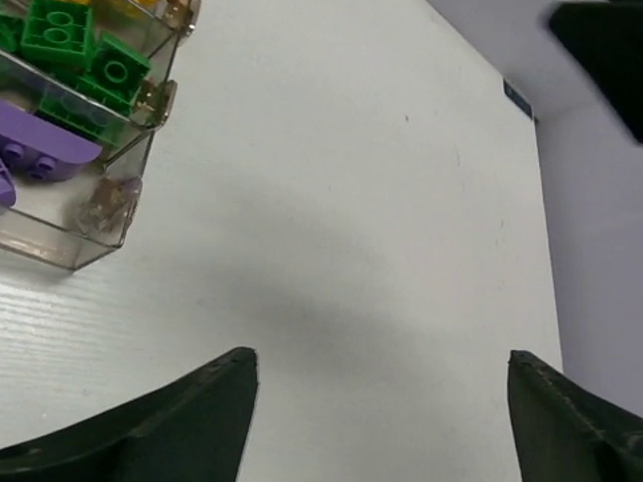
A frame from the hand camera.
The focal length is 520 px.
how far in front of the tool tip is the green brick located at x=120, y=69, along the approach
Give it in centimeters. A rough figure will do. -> 25
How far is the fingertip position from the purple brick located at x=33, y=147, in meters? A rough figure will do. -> 0.26
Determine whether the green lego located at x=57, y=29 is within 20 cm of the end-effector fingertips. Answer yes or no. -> no
